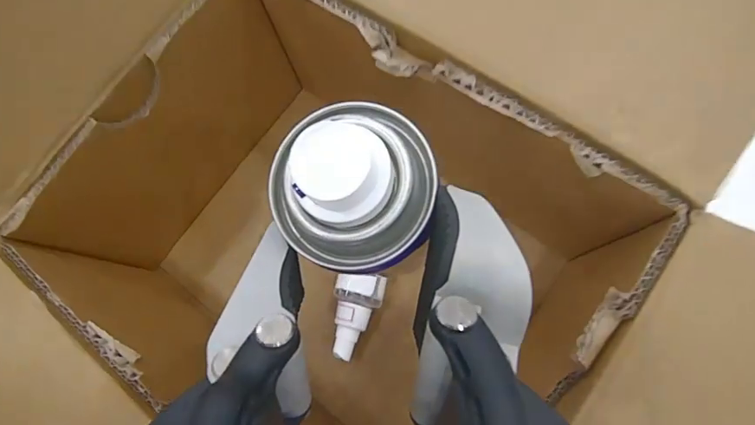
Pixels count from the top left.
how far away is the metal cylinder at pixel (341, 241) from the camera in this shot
The metal cylinder at pixel (341, 241) sits about 10.0 centimetres away.
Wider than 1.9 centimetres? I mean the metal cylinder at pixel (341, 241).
Yes
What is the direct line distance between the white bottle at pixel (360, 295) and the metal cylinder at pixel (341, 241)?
I'd say 22.6 centimetres.
